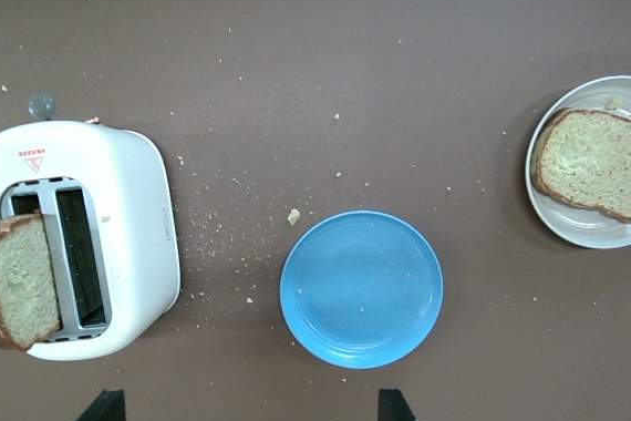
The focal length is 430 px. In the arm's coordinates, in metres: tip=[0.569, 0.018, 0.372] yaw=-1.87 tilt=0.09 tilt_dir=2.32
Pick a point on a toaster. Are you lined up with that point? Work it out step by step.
Toaster: at (95, 181)
Where the gripper would land: (285, 236)
Error right in the picture ≈ -0.161 m
Error up in the picture ≈ 0.077 m
Picture right, in the arm's axes = (cos(yaw), sin(yaw)) = (cos(-1.87), sin(-1.87)) = (-0.295, -0.956)
Picture up, in the arm's axes = (-sin(yaw), cos(yaw)) = (0.956, -0.295)
Move = error right × picture right + error up × picture up = -0.161 × (-0.295, -0.956) + 0.077 × (0.956, -0.295) = (0.121, 0.131) m
Goal = tip + move = (0.569, 0.018) + (0.121, 0.131) = (0.690, 0.149) m
Length of the move = √(0.121² + 0.131²) = 0.178 m
Lined up (within 0.02 m)? 0.178 ≥ 0.02, so no
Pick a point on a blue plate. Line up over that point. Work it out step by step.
Blue plate: at (361, 287)
Where the gripper would land: (285, 236)
Error right in the picture ≈ 0.095 m
Error up in the picture ≈ -0.066 m
Picture right, in the arm's axes = (cos(yaw), sin(yaw)) = (cos(-1.87), sin(-1.87)) = (-0.295, -0.956)
Picture up, in the arm's axes = (-sin(yaw), cos(yaw)) = (0.956, -0.295)
Move = error right × picture right + error up × picture up = 0.095 × (-0.295, -0.956) + (-0.066) × (0.956, -0.295) = (-0.091, -0.071) m
Goal = tip + move = (0.569, 0.018) + (-0.091, -0.071) = (0.478, -0.053) m
Length of the move = √((-0.091)² + (-0.071)²) = 0.115 m
Lined up already (within 0.02 m)? 0.115 ≥ 0.02, so no
